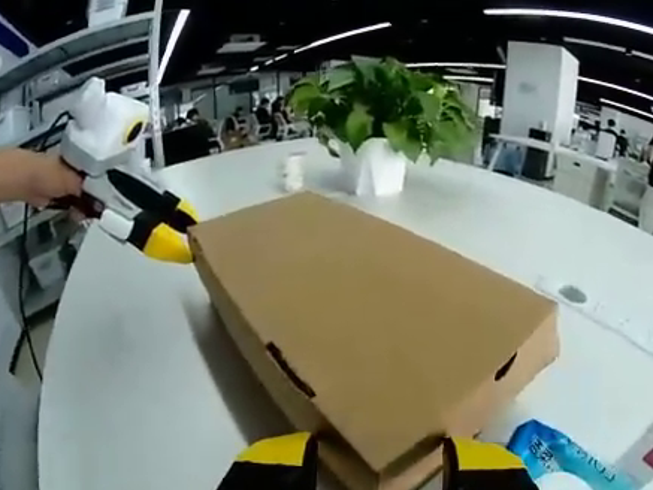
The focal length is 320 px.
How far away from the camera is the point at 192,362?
0.834 ft

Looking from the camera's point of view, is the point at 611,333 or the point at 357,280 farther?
the point at 611,333

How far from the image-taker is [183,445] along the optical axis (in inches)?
6.92

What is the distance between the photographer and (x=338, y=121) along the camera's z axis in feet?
1.947

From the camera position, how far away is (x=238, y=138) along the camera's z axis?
576.7 centimetres

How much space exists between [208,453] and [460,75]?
6.850 m

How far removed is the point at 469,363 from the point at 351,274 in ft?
0.300

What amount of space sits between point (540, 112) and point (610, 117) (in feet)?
5.622

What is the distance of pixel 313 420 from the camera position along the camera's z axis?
11.2cm

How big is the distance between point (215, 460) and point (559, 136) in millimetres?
5813

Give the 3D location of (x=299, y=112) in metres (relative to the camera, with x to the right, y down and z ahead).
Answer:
(-0.063, -0.276, 0.619)

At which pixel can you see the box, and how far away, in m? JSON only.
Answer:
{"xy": [366, 323], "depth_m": 0.146}

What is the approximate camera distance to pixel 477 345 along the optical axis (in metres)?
0.124

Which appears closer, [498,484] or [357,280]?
[498,484]

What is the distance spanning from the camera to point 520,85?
4.198 meters

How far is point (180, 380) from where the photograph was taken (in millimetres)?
234

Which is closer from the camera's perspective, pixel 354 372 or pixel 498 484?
pixel 498 484

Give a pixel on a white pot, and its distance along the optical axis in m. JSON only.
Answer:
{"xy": [381, 151], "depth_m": 0.612}

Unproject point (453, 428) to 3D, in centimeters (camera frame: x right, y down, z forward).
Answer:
(4.7, 7.0, 9.9)
